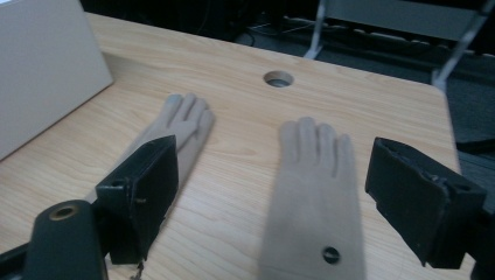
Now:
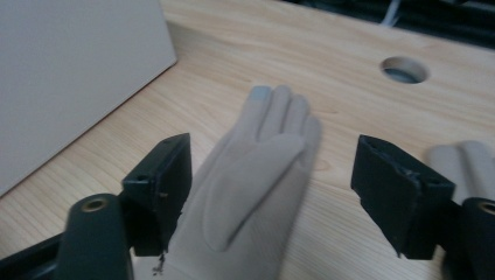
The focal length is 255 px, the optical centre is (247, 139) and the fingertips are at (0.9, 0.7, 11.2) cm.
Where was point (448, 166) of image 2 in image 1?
[288, 133]
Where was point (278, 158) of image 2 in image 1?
[180, 136]
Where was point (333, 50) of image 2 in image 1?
[232, 68]
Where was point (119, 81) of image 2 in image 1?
[65, 96]
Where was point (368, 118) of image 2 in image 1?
[249, 110]
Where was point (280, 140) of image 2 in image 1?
[182, 125]
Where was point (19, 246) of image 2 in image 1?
out of view
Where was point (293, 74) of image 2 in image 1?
[200, 85]
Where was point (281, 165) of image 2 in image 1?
[181, 140]
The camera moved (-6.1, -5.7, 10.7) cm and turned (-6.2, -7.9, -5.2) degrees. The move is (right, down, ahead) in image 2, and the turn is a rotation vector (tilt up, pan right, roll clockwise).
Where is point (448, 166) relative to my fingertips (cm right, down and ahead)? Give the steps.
Same point in image 1: (288, 133)
Lens distortion: small
With the camera's turn undone = (288, 133) rotated by (6.2, 7.9, 5.2) degrees = (327, 110)
Disparity in x = 327 − 448 = -121 px
Pixels from centre = 327 − 247 = 80 px
Depth = (focal length × move right − pixels from centre × move ahead) / disparity = (255 × (-6.1) − 80 × 10.7) / (-121) = (-1555.5 − 856) / (-121) = -2411.5 / (-121) = 19.9 cm
Right of the camera ≈ 15.9 cm
Down from the camera ≈ 2.1 cm
From the fingertips = (right, down, depth) − fingertips = (15.9, 2.1, 19.9) − (0.9, 0.7, 11.2) = (15.0, 1.4, 8.7) cm
Would closing now pinch that exact spot? no
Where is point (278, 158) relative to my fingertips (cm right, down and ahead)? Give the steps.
Same point in image 1: (180, 136)
Lens distortion: small
With the camera's turn undone = (180, 136) rotated by (6.2, 7.9, 5.2) degrees = (218, 104)
Disparity in x = 218 − 278 = -60 px
Pixels from centre = 218 − 247 = -29 px
Depth = (focal length × move right − pixels from centre × move ahead) / disparity = (255 × (-6.1) − (-29) × 10.7) / (-60) = (-1555.5 − (-310.3)) / (-60) = -1245.2 / (-60) = 20.8 cm
Right of the camera = (x − centre x) × depth / focal length = (278 − 247) × 20.8 / 255 = 2.5 cm
Down from the camera = (y − centre y) × depth / focal length = (158 − 139) × 20.8 / 255 = 1.5 cm
From the fingertips = (right, down, depth) − fingertips = (2.5, 1.5, 20.8) − (0.9, 0.7, 11.2) = (1.6, 0.8, 9.6) cm
Would closing now pinch that exact spot? no
